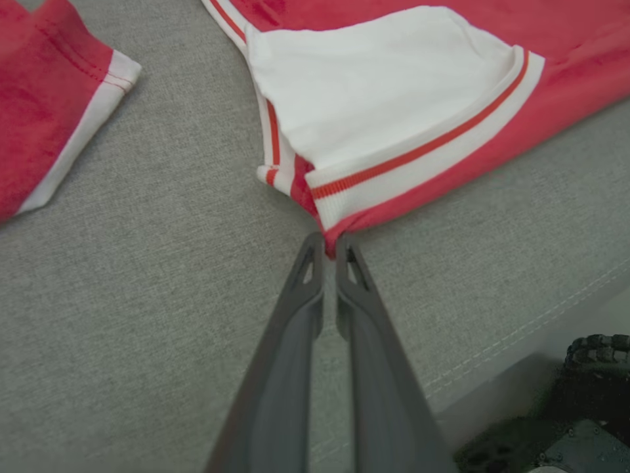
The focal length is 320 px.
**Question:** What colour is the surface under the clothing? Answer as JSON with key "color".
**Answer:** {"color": "grey"}

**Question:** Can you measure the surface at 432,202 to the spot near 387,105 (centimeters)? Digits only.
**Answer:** 5.4

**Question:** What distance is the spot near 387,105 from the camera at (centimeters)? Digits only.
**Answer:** 15.3

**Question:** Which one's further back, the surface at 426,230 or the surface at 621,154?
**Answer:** surface at 621,154

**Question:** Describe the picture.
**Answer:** A gripper is at the edge of a red and white garment with striped trim, lying on a grey fabric surface, with a dark object in the lower right corner.

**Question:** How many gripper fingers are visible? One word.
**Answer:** Two

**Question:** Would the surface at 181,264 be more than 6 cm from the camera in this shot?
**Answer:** yes

